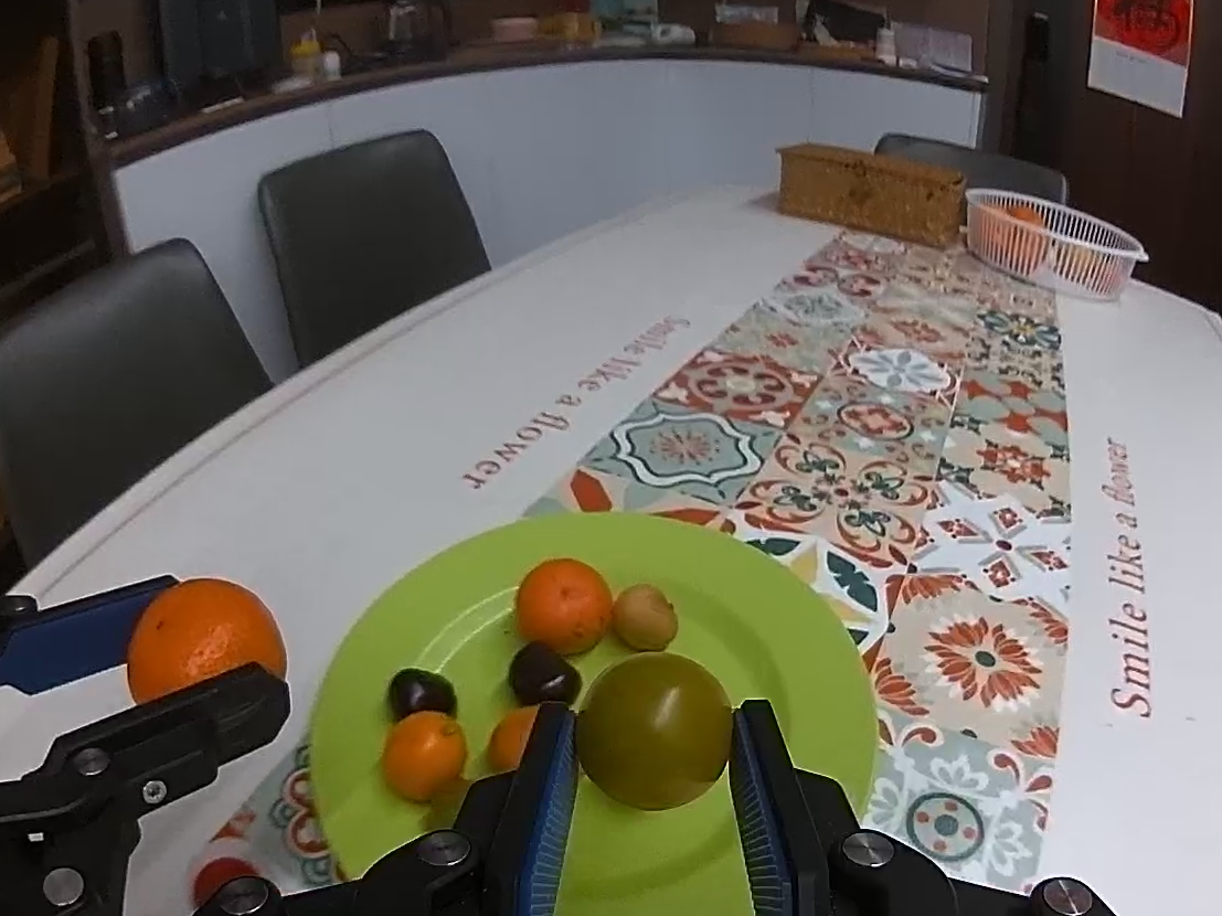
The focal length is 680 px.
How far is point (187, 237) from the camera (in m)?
0.737
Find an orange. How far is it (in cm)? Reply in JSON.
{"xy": [199, 631], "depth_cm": 12.0}
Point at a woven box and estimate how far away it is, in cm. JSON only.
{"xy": [898, 198], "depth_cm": 77.9}
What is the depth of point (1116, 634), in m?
0.291
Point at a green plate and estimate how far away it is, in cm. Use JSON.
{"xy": [652, 899], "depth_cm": 19.6}
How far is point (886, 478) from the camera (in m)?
0.391
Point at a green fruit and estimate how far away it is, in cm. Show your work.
Pixel: (652, 725)
Edges: (647, 809), (659, 653)
Apparent size = √((659 − 647)² + (809 − 653)²) = 156 px
True size ≈ 2.7 cm
Distance from the camera = focal length × true size ÷ apparent size = 680 × 2.7 ÷ 156 = 11.8 cm
